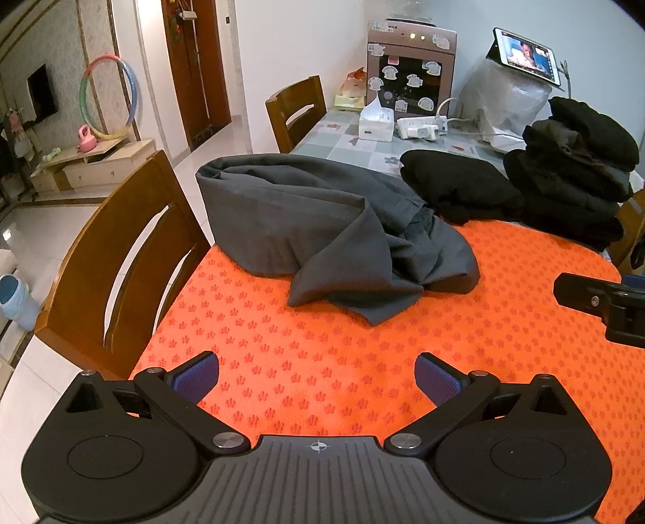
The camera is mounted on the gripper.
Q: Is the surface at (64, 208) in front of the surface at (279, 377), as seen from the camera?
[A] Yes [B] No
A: B
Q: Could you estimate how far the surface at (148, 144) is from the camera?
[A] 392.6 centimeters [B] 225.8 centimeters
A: B
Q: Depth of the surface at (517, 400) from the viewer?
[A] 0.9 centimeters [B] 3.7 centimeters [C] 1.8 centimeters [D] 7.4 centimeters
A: D
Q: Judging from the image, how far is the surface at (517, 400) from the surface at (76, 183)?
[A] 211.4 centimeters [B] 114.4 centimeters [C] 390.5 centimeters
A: C
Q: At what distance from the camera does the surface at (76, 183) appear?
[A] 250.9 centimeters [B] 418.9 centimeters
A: A
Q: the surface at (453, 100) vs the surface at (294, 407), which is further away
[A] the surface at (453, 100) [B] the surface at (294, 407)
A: A
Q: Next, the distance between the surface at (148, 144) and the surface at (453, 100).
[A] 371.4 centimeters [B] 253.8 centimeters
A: B
